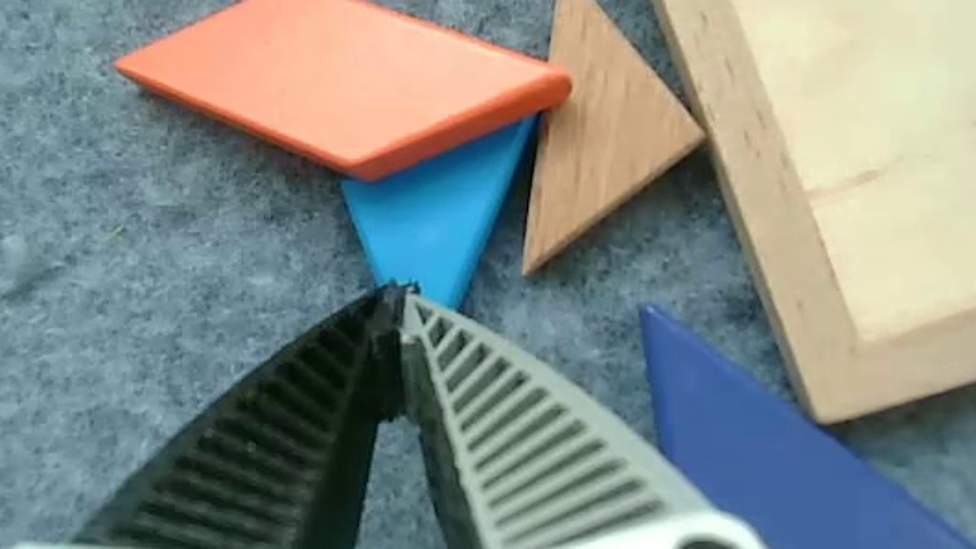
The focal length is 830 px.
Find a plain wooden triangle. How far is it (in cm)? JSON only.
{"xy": [621, 128], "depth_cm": 12.0}
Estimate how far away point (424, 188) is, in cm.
12.4
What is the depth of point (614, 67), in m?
0.121
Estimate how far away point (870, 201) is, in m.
0.118
